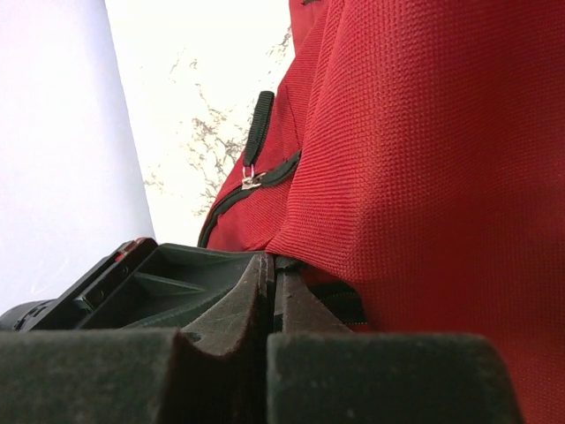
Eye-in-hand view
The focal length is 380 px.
Which lies at the greater depth: pixel (66, 98) or pixel (223, 360)?
pixel (66, 98)
please estimate depth for pixel (436, 40)
Answer in inches.
3.9
What's the camera depth reading for pixel (421, 123) (inches)?
4.2
Camera distance of pixel (161, 123) (inches)?
22.7
please estimate depth for pixel (6, 268)
Answer in inches.
25.6
What depth does the camera see pixel (403, 80) at (inches)?
4.1
How far does pixel (436, 40) sit from pixel (6, 268) (inches)?
29.9
